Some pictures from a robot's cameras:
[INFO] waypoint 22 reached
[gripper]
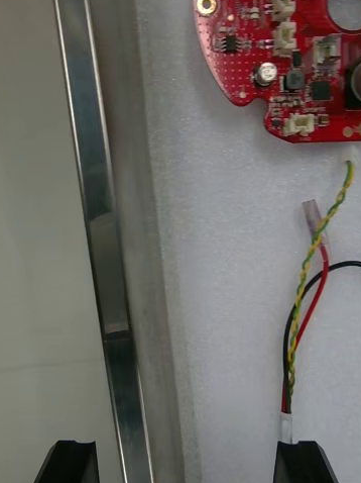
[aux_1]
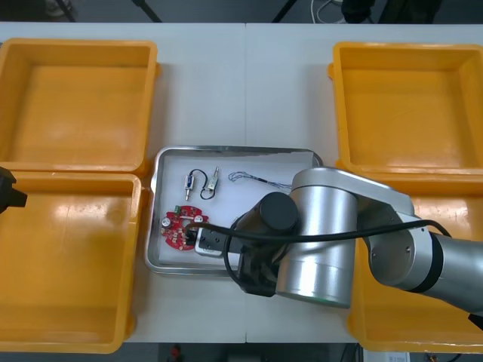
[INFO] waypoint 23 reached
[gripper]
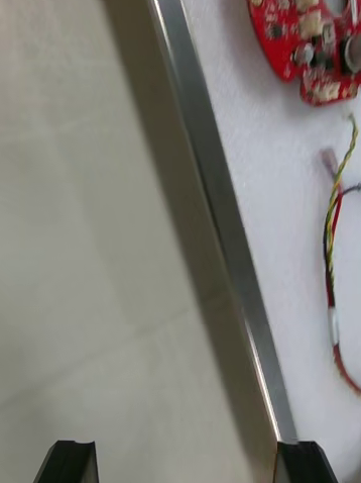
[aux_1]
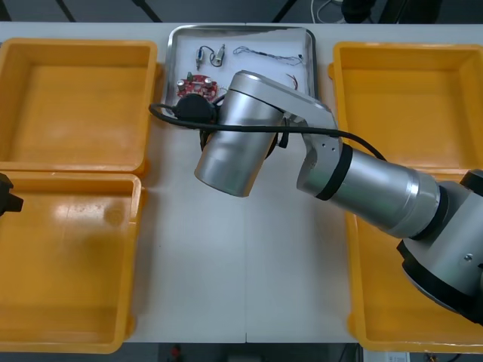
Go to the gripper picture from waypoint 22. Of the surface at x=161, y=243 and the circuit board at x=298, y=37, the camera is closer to the circuit board at x=298, y=37.
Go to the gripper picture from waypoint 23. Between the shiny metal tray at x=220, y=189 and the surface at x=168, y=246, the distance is 3.5 centimeters.
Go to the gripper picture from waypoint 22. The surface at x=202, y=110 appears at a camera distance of 15.0 centimeters.
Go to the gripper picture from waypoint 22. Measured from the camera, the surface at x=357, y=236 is 14.8 centimeters away.
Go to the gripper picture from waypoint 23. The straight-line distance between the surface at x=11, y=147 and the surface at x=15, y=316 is 6.3 centimeters.
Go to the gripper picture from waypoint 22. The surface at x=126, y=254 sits 13.3 centimeters from the camera.
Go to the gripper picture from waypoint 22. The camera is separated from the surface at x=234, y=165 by 15.0 centimeters.
